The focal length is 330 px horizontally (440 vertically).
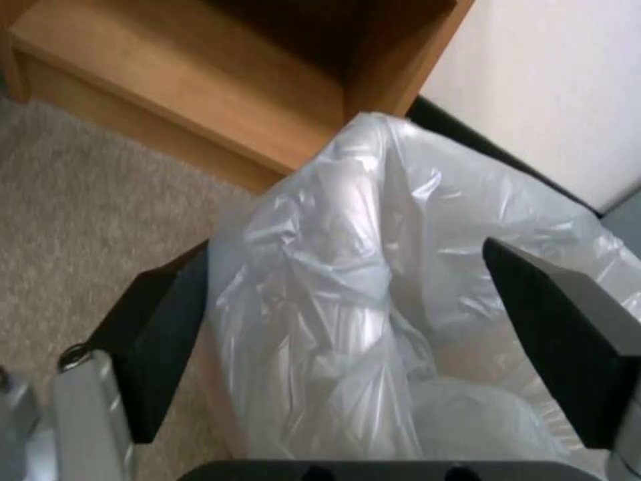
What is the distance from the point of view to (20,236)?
0.993 ft

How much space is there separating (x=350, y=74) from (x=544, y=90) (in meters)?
0.484

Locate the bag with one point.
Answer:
(347, 281)

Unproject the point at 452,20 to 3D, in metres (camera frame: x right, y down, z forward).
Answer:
(0.117, -0.146, 0.289)

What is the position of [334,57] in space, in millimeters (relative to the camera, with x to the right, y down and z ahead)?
(24, -235, 560)

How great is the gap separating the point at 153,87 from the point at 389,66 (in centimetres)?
27.0

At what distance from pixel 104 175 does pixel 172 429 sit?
228 mm

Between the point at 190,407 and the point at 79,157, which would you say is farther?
the point at 79,157

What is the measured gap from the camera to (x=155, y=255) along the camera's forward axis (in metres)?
0.352

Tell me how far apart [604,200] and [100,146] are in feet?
3.909

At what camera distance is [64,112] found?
1.232 feet

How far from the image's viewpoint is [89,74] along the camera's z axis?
0.339 meters

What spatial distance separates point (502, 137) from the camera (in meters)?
0.786

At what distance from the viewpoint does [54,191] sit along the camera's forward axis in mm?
334

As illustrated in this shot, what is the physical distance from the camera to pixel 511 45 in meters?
0.646

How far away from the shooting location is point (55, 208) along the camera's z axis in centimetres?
32.7

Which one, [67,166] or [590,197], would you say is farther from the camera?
[590,197]

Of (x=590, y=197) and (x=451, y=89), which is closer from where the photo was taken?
(x=451, y=89)
